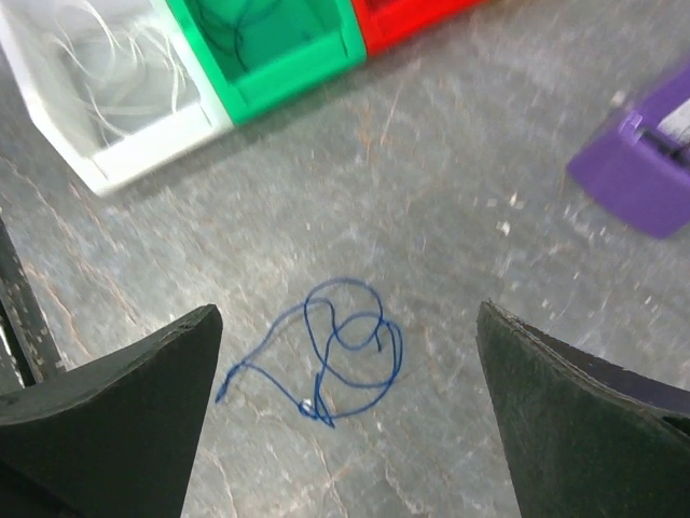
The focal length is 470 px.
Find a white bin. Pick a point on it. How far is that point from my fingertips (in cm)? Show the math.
Where the fingertips would meet: at (347, 314), depth ≈ 14.9 cm
White bin: at (120, 69), depth ≈ 40.8 cm
Ahead = object depth − fingertip depth = 40.8 − 14.9 = 25.9 cm
Right of the fingertips ≈ -20.3 cm
Down from the fingertips ≈ -18.5 cm
Distance = √(ahead² + right² + down²) = √(25.9² + (-20.3)² + (-18.5)²) = 37.8 cm
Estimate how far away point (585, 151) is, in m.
0.352
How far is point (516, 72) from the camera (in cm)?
39.7
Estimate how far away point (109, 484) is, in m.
0.082
